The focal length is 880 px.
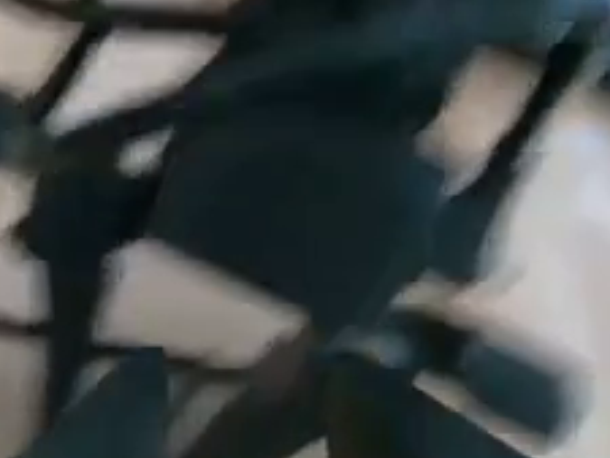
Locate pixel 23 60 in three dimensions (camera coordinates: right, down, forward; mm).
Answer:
(-117, -70, 354)

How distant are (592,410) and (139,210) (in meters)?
0.227

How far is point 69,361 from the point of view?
212 millimetres

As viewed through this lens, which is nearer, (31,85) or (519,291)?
(31,85)

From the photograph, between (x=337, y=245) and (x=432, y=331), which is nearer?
(x=337, y=245)

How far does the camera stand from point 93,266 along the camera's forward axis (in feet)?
0.652

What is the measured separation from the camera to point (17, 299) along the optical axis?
274 millimetres

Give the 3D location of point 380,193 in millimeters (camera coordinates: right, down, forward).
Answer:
(12, -6, 157)

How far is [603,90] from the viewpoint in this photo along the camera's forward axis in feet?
1.801

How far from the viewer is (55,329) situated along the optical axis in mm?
208

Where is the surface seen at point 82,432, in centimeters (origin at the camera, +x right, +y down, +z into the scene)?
(-2.0, 1.8, 7.7)

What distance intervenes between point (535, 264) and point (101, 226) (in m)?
0.254

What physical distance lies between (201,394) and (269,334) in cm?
4.0

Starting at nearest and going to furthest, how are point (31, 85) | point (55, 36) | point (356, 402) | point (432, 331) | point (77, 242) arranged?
point (356, 402), point (77, 242), point (432, 331), point (31, 85), point (55, 36)

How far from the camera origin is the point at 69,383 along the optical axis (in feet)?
0.706

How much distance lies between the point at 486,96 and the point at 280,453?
311 mm

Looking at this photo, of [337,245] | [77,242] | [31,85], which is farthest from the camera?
[31,85]

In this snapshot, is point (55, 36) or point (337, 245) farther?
point (55, 36)

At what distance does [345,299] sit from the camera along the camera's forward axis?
16.5cm

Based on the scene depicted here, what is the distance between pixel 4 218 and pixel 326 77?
6.80 inches

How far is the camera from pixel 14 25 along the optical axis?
368 mm

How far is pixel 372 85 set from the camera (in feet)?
0.546

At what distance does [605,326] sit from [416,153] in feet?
0.859
